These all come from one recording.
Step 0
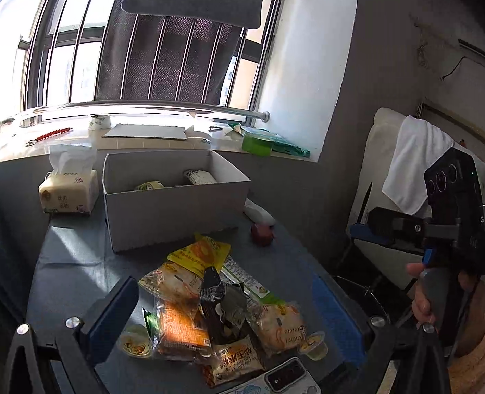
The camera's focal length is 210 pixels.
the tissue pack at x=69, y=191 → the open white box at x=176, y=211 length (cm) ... 25.2
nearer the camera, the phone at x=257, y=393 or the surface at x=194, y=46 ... phone at x=257, y=393
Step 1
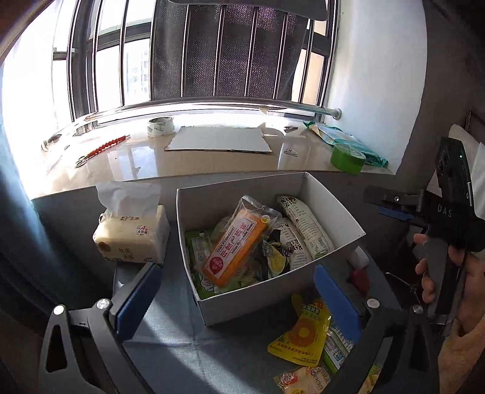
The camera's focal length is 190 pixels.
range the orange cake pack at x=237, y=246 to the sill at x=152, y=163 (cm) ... 26.6
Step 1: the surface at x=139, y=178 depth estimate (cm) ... 33.8
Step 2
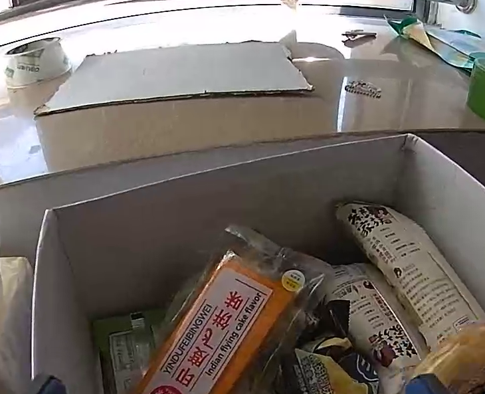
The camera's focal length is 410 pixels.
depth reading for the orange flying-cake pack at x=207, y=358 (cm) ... 22.1
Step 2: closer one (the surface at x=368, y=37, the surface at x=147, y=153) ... surface at x=147, y=153
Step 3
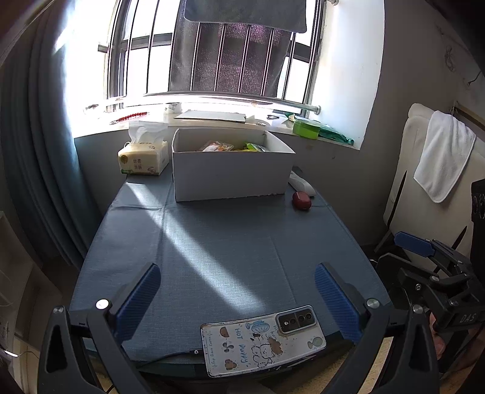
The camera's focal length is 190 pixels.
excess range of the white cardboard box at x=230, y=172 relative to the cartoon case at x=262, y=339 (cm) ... 21.2
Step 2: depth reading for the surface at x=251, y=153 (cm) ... 30.6
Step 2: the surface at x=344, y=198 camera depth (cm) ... 32.3
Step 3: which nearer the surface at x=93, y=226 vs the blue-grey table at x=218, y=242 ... blue-grey table at x=218, y=242
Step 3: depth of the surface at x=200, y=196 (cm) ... 42.4
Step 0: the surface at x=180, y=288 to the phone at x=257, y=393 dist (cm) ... 16.9
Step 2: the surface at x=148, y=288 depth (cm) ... 29.4
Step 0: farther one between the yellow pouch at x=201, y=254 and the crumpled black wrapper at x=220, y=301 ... yellow pouch
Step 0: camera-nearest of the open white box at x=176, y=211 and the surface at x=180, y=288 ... surface at x=180, y=288
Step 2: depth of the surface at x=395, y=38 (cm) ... 65.7
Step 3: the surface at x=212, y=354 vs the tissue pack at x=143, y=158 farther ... tissue pack at x=143, y=158
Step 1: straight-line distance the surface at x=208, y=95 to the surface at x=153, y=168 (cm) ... 45.8
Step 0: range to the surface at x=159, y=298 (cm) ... 23.0
